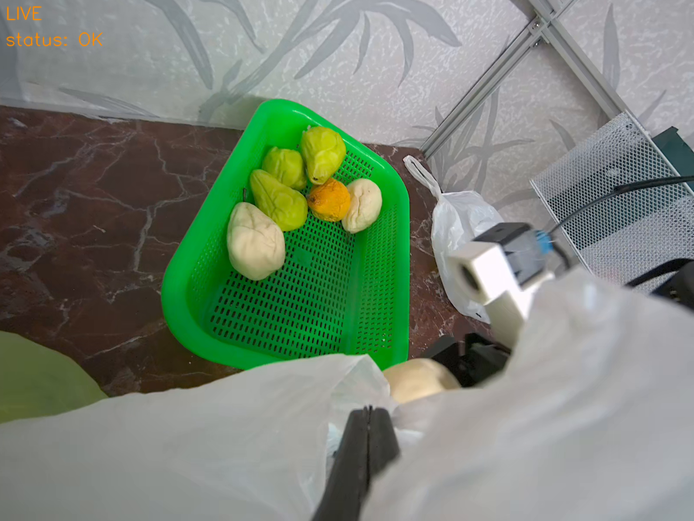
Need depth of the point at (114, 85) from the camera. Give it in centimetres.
41.0 centimeters.
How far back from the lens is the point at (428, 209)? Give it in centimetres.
70.3 centimeters.
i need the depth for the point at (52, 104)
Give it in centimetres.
38.8 centimeters.
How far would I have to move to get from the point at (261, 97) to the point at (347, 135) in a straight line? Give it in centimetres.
16.2 centimeters.
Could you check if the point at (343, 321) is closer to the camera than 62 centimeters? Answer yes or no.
Yes.
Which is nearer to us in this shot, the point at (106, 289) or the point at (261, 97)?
The point at (106, 289).
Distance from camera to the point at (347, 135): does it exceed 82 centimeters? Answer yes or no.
No.
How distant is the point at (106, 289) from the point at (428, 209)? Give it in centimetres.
60.6 centimeters.
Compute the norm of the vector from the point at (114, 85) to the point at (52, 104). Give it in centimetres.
7.0 centimeters.
